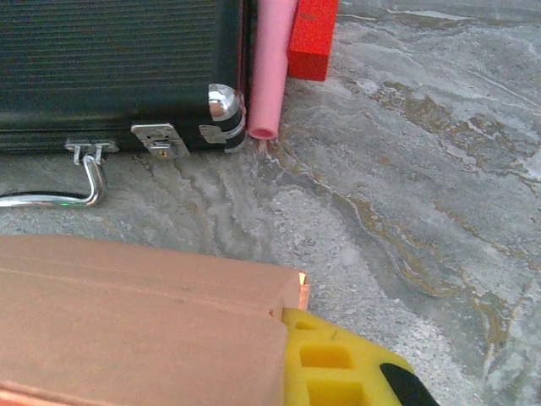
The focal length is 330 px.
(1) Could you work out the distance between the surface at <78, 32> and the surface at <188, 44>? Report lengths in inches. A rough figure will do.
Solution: 3
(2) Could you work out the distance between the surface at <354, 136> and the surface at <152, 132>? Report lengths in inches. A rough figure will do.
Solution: 6
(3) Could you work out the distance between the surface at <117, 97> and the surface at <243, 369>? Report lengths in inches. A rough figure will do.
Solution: 7
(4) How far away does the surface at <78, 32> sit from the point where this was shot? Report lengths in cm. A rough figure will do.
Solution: 21
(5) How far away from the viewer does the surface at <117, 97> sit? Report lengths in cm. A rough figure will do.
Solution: 19
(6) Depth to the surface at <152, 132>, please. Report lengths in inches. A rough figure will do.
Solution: 8
